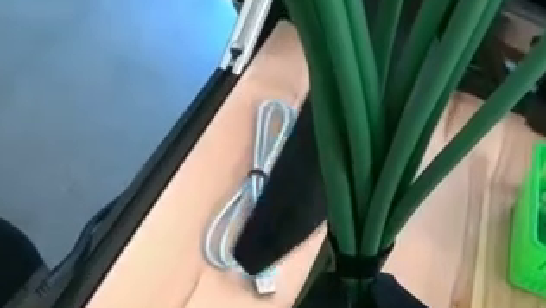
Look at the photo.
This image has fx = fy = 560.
> Depth estimate for the spot at [228, 295], please.
Options: 1444 mm | 896 mm | 344 mm | 555 mm
344 mm
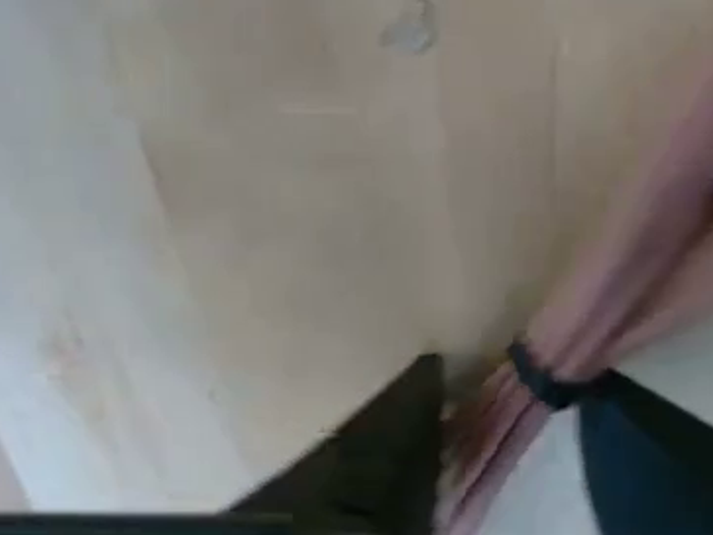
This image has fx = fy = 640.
> Depth estimate for the spot at [2, 99], please.
Options: 29 mm | 95 mm | 174 mm | 52 mm
95 mm
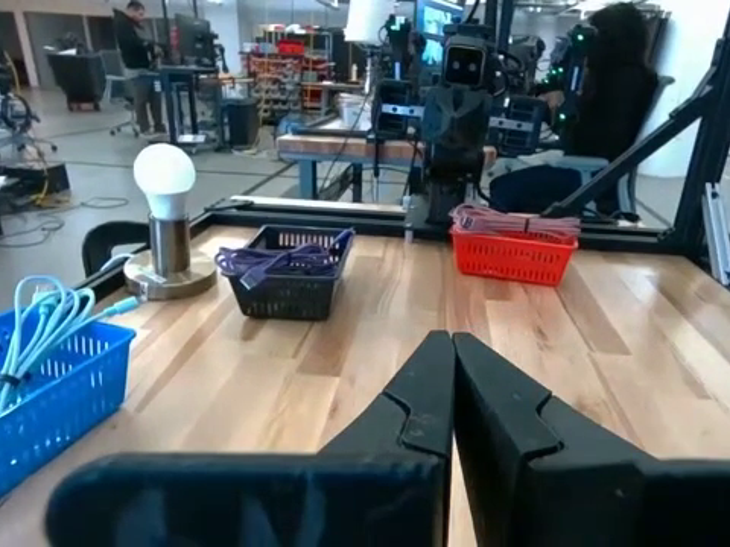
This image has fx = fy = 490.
> Depth estimate for the spot at [15, 423], please.
Options: 193 mm | 295 mm | 83 mm | 126 mm
295 mm
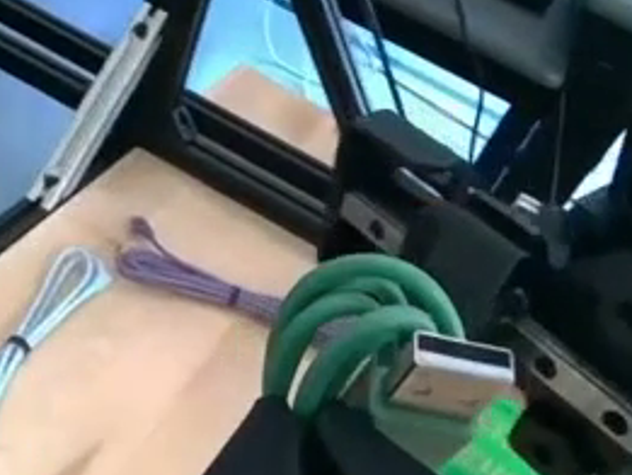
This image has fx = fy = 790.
> Depth estimate for the plug @ [454, 372], please.
Options: 141 mm | 97 mm
97 mm
